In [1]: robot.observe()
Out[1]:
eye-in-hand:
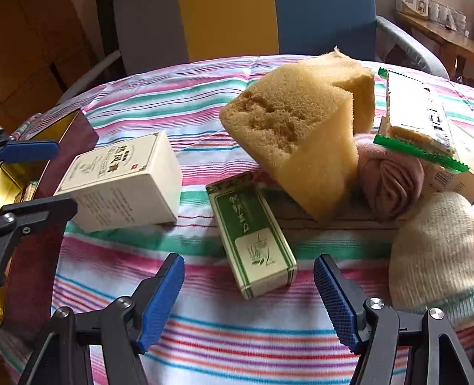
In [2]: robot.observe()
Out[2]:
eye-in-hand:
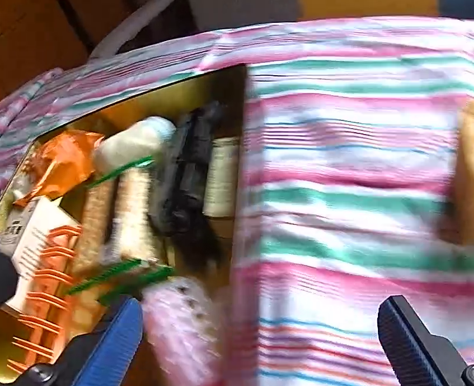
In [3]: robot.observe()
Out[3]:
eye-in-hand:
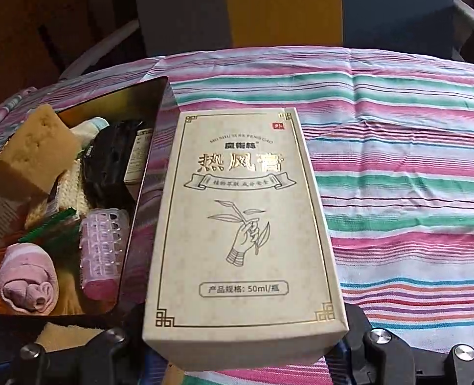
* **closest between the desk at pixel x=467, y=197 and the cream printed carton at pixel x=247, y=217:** The cream printed carton
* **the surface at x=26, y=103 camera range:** 63 centimetres
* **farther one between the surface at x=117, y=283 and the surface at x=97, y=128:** The surface at x=97, y=128
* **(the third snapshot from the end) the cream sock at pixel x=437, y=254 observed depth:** 7 centimetres
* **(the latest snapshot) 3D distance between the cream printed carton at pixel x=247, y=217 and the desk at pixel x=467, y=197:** 22 centimetres
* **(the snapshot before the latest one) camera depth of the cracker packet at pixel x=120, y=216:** 23 centimetres
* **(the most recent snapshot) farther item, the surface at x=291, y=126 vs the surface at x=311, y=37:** The surface at x=311, y=37
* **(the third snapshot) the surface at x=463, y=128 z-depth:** 25 centimetres
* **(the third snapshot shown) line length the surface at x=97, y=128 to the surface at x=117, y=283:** 20 centimetres
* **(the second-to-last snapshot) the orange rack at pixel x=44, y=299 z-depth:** 22 centimetres
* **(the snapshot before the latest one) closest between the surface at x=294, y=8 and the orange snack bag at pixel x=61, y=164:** The orange snack bag at pixel x=61, y=164
